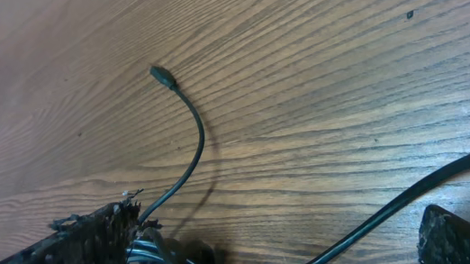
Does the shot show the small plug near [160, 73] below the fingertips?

no

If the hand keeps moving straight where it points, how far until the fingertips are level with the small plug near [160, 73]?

7.5 inches

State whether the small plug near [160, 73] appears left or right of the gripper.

left

